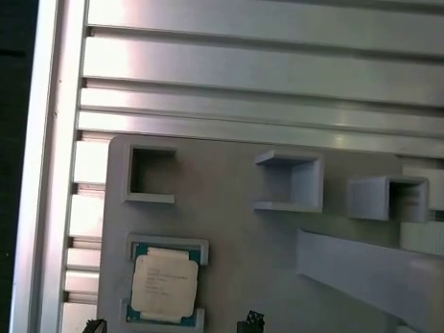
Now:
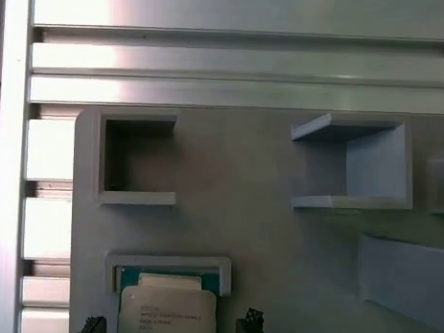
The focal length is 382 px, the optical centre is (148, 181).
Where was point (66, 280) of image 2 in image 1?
[98, 251]
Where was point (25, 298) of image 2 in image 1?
[68, 263]
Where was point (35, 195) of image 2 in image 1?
[78, 193]
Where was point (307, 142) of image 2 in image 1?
[265, 166]
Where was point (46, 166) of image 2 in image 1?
[86, 173]
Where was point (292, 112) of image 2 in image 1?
[256, 144]
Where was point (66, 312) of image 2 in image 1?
[97, 273]
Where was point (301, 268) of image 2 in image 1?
[257, 250]
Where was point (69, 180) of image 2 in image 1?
[102, 184]
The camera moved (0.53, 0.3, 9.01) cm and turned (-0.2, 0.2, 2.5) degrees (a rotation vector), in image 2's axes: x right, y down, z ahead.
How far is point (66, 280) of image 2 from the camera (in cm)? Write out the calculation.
Same point in image 1: (98, 251)
Lens distortion: small
With the camera's turn undone = (98, 251) rotated by (0.2, -0.2, -2.5) degrees = (100, 252)
Parallax in x = 100 − 66 = 34 px
Pixels from centre = 100 − 148 = -48 px
Depth = (focal length × move right − pixels from centre × move ahead) ÷ parallax = (382 × 0.53 − (-48) × 9.01) ÷ 34 = (202.46 − (-432.48)) ÷ 34 = 634.94 ÷ 34 = 18.7 cm
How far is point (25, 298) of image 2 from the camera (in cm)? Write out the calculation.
Same point in image 1: (68, 263)
Lens distortion: small
With the camera's turn undone = (68, 263) rotated by (0.2, -0.2, -2.5) degrees = (70, 265)
Parallax in x = 70 − 25 = 45 px
Pixels from centre = 70 − 148 = -78 px
Depth = (focal length × move right − pixels from centre × move ahead) ÷ parallax = (382 × 0.53 − (-78) × 9.01) ÷ 45 = (202.46 − (-702.78)) ÷ 45 = 905.24 ÷ 45 = 20.1 cm
